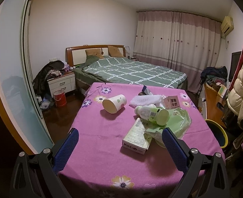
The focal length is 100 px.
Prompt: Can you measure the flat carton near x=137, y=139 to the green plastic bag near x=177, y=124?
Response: It's about 12.6 cm.

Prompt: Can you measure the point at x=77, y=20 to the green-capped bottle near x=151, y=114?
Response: It's about 273.5 cm.

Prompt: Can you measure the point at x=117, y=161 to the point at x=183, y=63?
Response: It's about 335.2 cm.

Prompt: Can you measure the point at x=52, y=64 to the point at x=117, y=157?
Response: It's about 207.3 cm.

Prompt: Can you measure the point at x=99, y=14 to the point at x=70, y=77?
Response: It's about 196.8 cm.

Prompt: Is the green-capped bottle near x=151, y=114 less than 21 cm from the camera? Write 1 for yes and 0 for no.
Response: 0

